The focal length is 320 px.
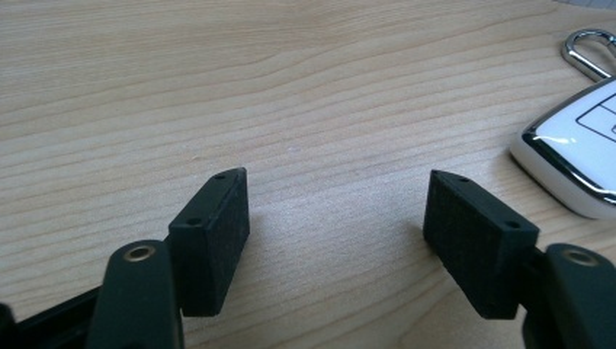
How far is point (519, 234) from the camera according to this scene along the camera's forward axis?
6.3 centimetres

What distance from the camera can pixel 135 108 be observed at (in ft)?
0.53

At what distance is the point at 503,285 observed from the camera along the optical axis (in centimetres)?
6.7

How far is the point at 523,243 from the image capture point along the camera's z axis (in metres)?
0.06

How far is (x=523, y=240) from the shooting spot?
63mm

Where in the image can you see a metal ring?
(592, 50)

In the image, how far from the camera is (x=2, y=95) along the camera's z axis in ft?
0.53

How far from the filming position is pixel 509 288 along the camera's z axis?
67 mm

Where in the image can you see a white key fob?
(574,154)
